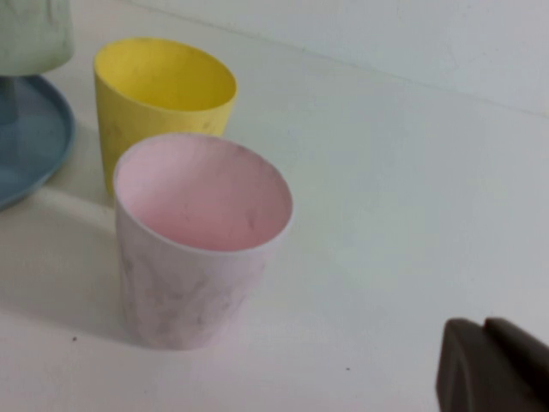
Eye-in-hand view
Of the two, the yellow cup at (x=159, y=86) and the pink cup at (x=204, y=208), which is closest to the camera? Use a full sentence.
Measured from the camera, the closer of the yellow cup at (x=159, y=86) and the pink cup at (x=204, y=208) is the pink cup.
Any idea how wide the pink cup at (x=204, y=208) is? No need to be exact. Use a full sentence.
The real width of the pink cup at (x=204, y=208) is roughly 65 mm.
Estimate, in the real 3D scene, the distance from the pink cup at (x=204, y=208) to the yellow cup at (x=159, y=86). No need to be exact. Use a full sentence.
From the pink cup at (x=204, y=208) to the yellow cup at (x=159, y=86) it is 95 mm.
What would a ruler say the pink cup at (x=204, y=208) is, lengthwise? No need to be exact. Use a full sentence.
The true length of the pink cup at (x=204, y=208), not its pixel size, is 98 mm.
